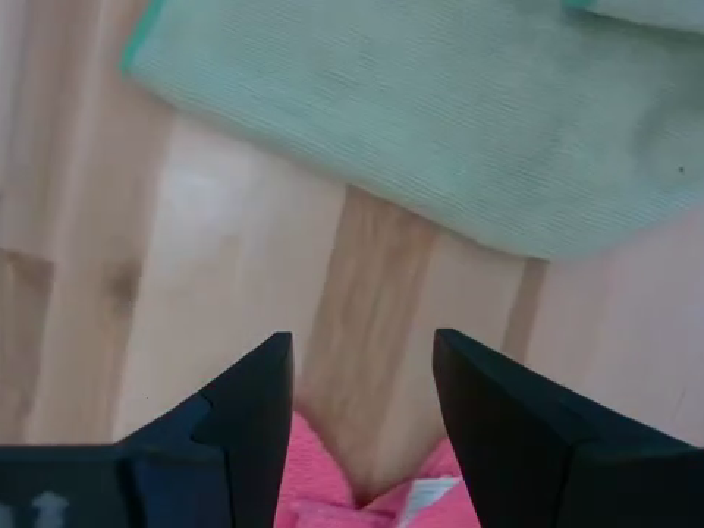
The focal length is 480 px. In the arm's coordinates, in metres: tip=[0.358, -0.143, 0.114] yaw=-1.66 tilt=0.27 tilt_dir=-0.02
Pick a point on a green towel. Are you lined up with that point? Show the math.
Green towel: pixel (544, 123)
Where the gripper would land: (344, 290)
Gap right in the picture ≈ 0.091 m
Gap up in the picture ≈ 0.076 m
Picture right, in the arm's axes = (cos(yaw), sin(yaw)) = (cos(-1.66), sin(-1.66)) = (-0.089, -0.996)
Picture up, in the arm's axes = (-sin(yaw), cos(yaw)) = (0.996, -0.089)
Move = gap right × picture right + gap up × picture up = 0.091 × (-0.089, -0.996) + 0.076 × (0.996, -0.089) = (0.068, -0.097) m
Goal = tip + move = (0.358, -0.143) + (0.068, -0.097) = (0.426, -0.240) m
Length of the move = √(0.068² + (-0.097)²) = 0.118 m
Lined up (within 0.02 m)? 0.118 ≥ 0.02, so no
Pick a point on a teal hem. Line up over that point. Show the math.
Teal hem: pixel (141, 31)
Where the gripper would land: (344, 290)
Gap right in the picture ≈ -0.088 m
Gap up in the picture ≈ 0.115 m
Picture right, in the arm's axes = (cos(yaw), sin(yaw)) = (cos(-1.66), sin(-1.66)) = (-0.089, -0.996)
Picture up, in the arm's axes = (-sin(yaw), cos(yaw)) = (0.996, -0.089)
Move = gap right × picture right + gap up × picture up = -0.088 × (-0.089, -0.996) + 0.115 × (0.996, -0.089) = (0.122, 0.077) m
Goal = tip + move = (0.358, -0.143) + (0.122, 0.077) = (0.480, -0.066) m
Length of the move = √(0.122² + 0.077²) = 0.144 m
Already lined up (within 0.02 m)? 0.144 ≥ 0.02, so no
